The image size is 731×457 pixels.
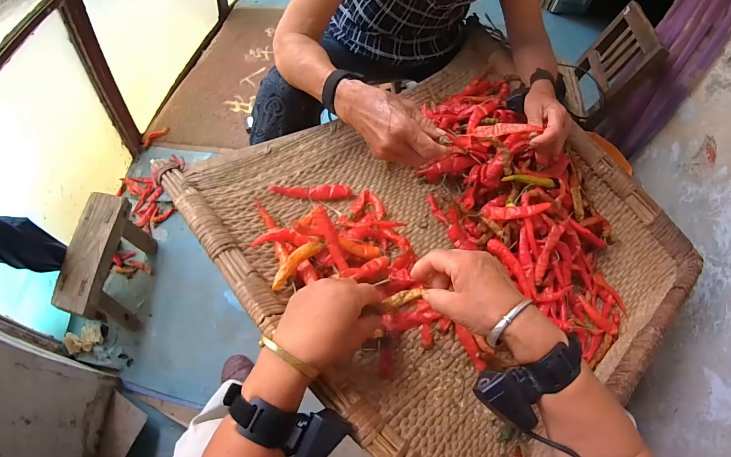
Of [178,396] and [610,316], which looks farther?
[178,396]

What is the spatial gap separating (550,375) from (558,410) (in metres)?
0.042

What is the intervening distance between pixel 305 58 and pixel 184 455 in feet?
1.696

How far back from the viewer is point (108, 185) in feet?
2.761

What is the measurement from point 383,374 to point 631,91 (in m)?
0.830

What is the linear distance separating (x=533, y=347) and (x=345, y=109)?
0.346m

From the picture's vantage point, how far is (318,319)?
0.985 feet

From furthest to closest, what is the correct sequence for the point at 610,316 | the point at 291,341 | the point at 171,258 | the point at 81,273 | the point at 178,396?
the point at 171,258, the point at 178,396, the point at 81,273, the point at 610,316, the point at 291,341

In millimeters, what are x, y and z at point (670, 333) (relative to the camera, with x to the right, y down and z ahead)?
(666, 222, 576)

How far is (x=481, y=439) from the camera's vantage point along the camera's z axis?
38.0 centimetres

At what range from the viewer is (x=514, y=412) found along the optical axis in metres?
0.270

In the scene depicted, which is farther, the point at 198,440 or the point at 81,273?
the point at 81,273

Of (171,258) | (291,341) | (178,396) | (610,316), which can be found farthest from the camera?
(171,258)

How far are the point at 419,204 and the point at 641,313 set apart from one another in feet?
1.394

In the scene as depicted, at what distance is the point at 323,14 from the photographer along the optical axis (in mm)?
498

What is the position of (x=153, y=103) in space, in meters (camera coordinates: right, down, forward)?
(-0.710, -0.425, 1.039)

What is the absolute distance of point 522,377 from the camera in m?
0.277

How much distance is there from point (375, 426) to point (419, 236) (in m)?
0.274

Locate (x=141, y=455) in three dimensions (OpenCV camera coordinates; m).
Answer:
(-0.485, 0.470, 0.565)

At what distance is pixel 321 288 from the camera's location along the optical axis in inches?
12.58

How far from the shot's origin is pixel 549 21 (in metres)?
1.714

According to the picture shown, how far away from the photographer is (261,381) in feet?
0.878

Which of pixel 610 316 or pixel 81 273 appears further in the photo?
pixel 81 273
